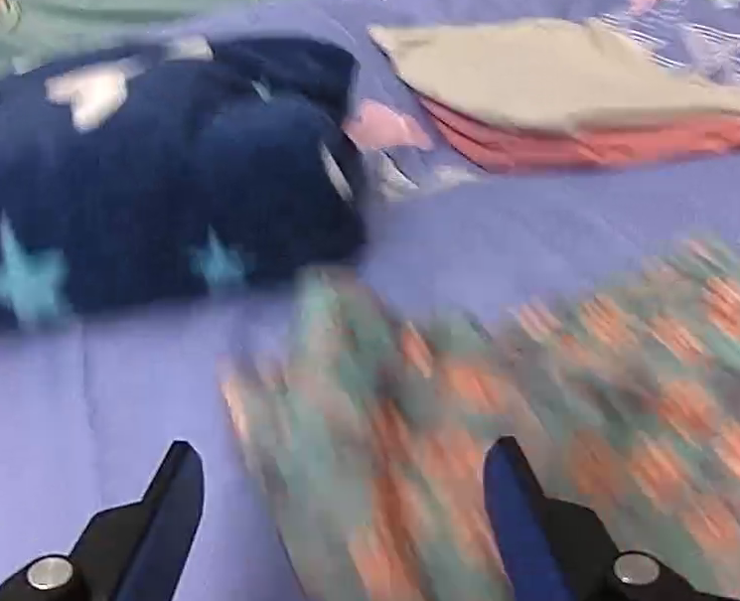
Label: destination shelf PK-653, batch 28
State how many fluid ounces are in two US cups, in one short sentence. Two US cups hold 16 US fluid ounces.
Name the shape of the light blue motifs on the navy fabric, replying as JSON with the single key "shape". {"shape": "star"}
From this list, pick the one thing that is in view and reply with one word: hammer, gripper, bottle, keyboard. Gripper
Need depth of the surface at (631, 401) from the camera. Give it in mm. About 177 millimeters.
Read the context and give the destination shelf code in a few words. Shelf PK-653
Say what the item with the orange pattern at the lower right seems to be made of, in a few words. Soft woven or knit fabric
